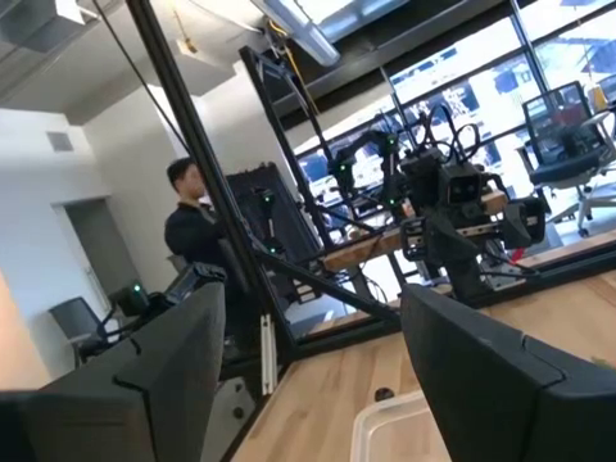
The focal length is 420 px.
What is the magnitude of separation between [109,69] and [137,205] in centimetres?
124.3

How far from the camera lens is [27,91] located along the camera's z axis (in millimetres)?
3359

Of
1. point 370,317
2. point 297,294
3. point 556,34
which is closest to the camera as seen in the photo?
point 370,317

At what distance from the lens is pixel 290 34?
320.6cm

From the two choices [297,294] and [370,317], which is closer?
[370,317]

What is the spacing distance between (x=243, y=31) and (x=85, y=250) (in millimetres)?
2439

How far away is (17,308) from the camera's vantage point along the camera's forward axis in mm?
2949

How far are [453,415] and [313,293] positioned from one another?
0.832 meters

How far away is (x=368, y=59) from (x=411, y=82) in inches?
18.50

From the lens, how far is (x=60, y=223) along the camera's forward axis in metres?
3.566

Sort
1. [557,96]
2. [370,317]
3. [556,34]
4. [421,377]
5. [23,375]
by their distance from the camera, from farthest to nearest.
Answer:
[556,34], [557,96], [23,375], [370,317], [421,377]

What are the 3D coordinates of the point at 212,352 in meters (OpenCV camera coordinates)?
(-0.020, 0.026, 0.088)

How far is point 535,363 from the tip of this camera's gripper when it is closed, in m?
0.053

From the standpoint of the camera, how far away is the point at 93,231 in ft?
12.603

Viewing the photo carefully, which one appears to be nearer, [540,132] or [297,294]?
[297,294]

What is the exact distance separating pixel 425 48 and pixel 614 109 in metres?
1.692

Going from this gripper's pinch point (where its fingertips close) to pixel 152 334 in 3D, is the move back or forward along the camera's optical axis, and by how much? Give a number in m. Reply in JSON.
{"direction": "back", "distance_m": 0.036}

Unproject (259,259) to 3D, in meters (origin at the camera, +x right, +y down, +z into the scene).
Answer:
(-0.095, 0.056, 0.811)

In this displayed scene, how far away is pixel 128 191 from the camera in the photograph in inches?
156.84

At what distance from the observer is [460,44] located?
394.4 centimetres

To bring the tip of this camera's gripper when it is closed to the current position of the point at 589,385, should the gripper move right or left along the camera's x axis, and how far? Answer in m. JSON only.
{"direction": "right", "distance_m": 0.035}

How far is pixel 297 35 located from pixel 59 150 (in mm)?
2472

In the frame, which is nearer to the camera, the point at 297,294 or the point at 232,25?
the point at 297,294

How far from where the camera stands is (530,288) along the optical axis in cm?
69.4

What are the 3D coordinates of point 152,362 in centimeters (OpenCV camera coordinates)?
(-2.4, 2.0, 6.3)

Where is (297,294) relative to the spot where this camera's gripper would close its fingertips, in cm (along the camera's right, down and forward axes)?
(-2.9, 11.8, 79.3)

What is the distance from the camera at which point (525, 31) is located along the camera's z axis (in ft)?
12.489
